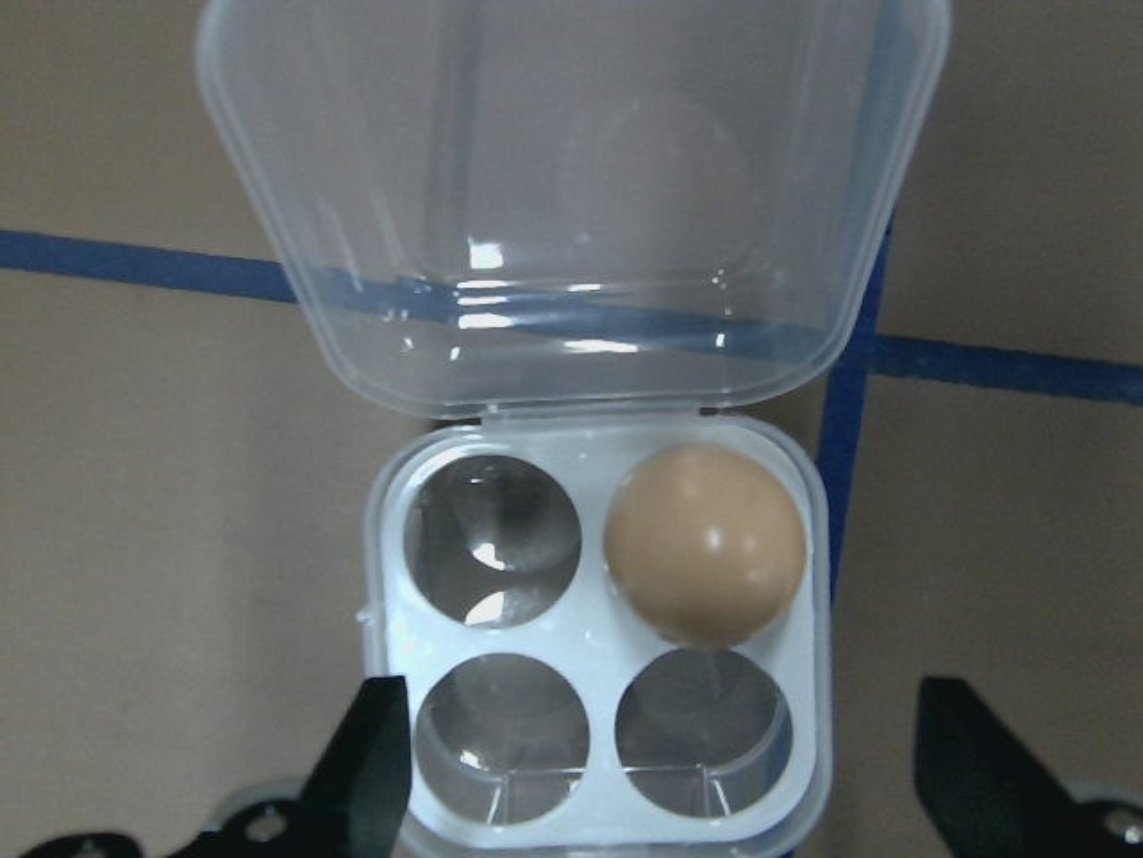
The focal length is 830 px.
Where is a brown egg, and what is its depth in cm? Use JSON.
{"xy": [704, 540], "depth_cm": 16.0}
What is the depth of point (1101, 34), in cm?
20.3
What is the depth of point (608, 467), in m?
0.180
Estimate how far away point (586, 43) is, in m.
0.205
